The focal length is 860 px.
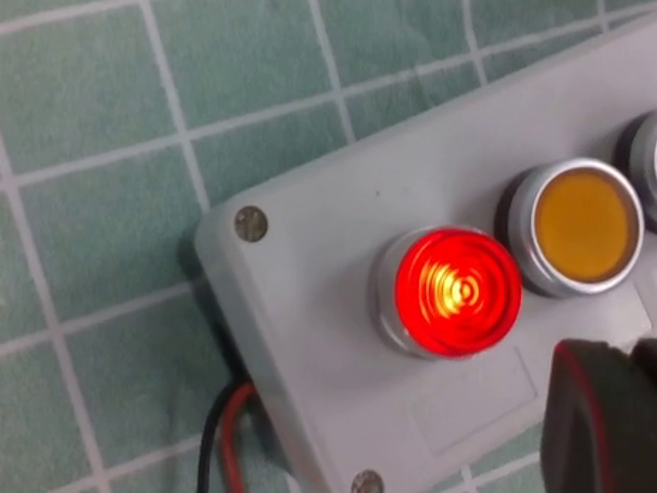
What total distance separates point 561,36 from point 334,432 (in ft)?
0.513

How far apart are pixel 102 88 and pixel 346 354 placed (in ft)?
0.347

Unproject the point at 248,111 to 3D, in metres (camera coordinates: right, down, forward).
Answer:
(-0.022, -0.038, 0.238)

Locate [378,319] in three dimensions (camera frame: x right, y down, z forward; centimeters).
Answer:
(1.0, 1.5, 17.5)

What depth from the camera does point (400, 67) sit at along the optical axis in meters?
0.252

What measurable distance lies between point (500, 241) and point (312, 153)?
0.075m

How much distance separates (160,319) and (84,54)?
74 mm

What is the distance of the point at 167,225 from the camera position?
0.229 meters

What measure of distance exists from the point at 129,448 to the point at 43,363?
0.102 ft

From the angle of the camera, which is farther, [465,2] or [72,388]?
[465,2]

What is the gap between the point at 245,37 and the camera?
0.240m

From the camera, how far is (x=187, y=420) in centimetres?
22.6

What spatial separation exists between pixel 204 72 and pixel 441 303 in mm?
109

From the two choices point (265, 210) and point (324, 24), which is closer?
point (265, 210)

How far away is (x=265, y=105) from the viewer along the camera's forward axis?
240mm

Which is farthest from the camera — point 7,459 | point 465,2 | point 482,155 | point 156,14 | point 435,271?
point 465,2

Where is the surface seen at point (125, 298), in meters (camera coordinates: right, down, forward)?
(-0.053, 0.014, 0.224)

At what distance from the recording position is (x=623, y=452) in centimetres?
8.5

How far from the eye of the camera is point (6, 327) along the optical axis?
0.215 metres

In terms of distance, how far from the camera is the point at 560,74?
195mm

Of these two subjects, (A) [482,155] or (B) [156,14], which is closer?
(A) [482,155]

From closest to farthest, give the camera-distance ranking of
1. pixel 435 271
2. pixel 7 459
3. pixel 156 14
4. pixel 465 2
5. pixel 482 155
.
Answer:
pixel 435 271, pixel 482 155, pixel 7 459, pixel 156 14, pixel 465 2

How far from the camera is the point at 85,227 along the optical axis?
22.3 centimetres
